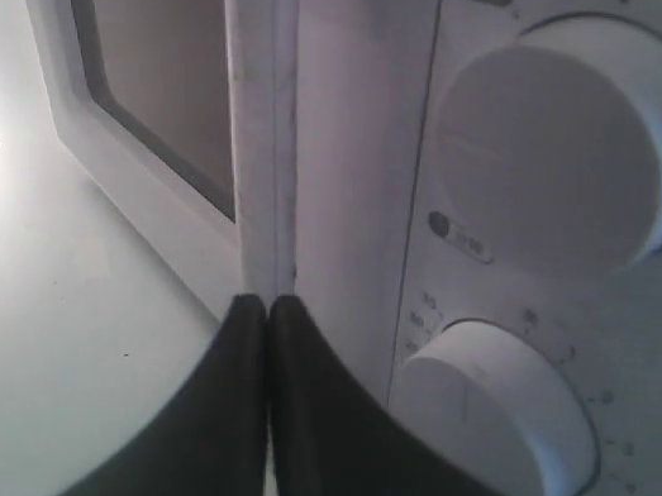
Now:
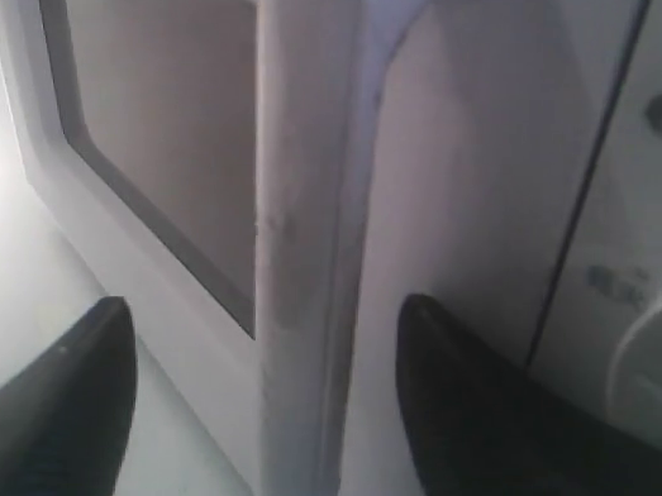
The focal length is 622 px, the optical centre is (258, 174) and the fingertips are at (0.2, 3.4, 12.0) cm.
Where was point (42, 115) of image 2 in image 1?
[70, 74]
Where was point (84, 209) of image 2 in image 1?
[109, 150]
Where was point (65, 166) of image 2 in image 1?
[91, 116]
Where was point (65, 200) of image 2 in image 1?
[92, 146]
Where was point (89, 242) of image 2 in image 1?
[113, 179]
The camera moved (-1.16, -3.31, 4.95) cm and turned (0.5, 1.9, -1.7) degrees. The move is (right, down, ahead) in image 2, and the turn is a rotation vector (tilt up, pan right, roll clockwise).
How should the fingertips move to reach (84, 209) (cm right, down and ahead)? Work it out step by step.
In image 1: (109, 150)
Lens distortion: small
Corrected for the turn = (109, 150) rotated by (-0.5, -1.9, 1.7) degrees = (88, 150)
Parallax in y = 150 - 209 = -59 px
Pixels from centre = 150 - 174 = -24 px
Depth = (focal length * move down - pixels from centre * move ahead) / parallax = (622 * (-3.31) - (-24) * 4.95) / (-59) = (-2058.82 - (-118.8)) / (-59) = -1940.02 / (-59) = 32.9 cm
Right of the camera = (x - centre x) * depth / focal length = (84 - 258) * 32.9 / 622 = -9.2 cm
Down from the camera = (y - centre y) * depth / focal length = (209 - 174) * 32.9 / 622 = 1.9 cm
From the fingertips = (right, down, depth) - fingertips = (-9.2, 1.9, 32.9) - (0.2, 3.4, 12.0) = (-9.4, -1.5, 20.9) cm
Between the fingers? no
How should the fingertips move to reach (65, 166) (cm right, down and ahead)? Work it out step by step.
In image 1: (91, 116)
Lens distortion: small
Corrected for the turn = (91, 116) rotated by (-0.5, -1.9, 1.7) degrees = (71, 116)
Parallax in y = 116 - 166 = -50 px
Pixels from centre = 116 - 174 = -58 px
Depth = (focal length * move down - pixels from centre * move ahead) / parallax = (622 * (-3.31) - (-58) * 4.95) / (-50) = (-2058.82 - (-287.1)) / (-50) = -1771.72 / (-50) = 35.4 cm
Right of the camera = (x - centre x) * depth / focal length = (65 - 258) * 35.4 / 622 = -11.0 cm
Down from the camera = (y - centre y) * depth / focal length = (166 - 174) * 35.4 / 622 = -0.5 cm
From the fingertips = (right, down, depth) - fingertips = (-11.0, -0.5, 35.4) - (0.2, 3.4, 12.0) = (-11.2, -3.9, 23.4) cm
Between the fingers? no
